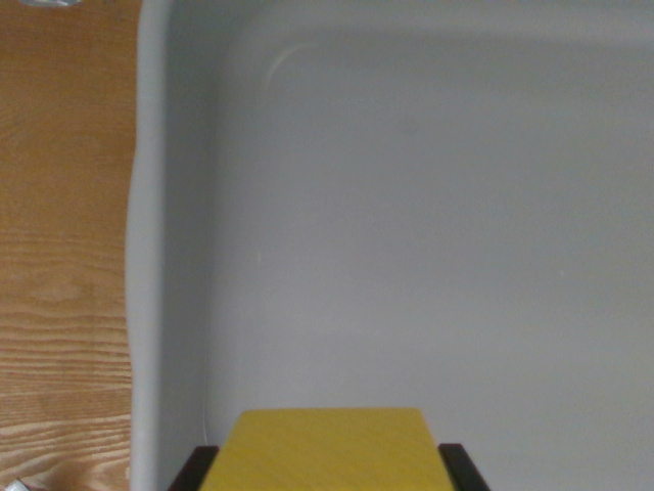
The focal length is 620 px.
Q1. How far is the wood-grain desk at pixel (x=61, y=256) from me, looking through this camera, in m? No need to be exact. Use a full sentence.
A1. From where the picture was taken, the wood-grain desk at pixel (x=61, y=256) is about 0.50 metres away.

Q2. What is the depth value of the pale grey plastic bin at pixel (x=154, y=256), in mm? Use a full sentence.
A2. The z-distance from the camera to the pale grey plastic bin at pixel (x=154, y=256) is 369 millimetres.

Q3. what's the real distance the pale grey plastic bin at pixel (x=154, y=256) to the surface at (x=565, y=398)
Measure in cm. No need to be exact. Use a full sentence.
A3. The actual distance between the pale grey plastic bin at pixel (x=154, y=256) and the surface at (x=565, y=398) is close to 33 centimetres.

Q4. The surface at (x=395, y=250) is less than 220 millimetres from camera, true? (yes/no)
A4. no

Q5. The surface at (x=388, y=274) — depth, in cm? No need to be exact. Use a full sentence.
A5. In this image, the depth of the surface at (x=388, y=274) is roughly 49 centimetres.

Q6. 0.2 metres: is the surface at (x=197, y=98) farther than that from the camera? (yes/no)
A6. yes

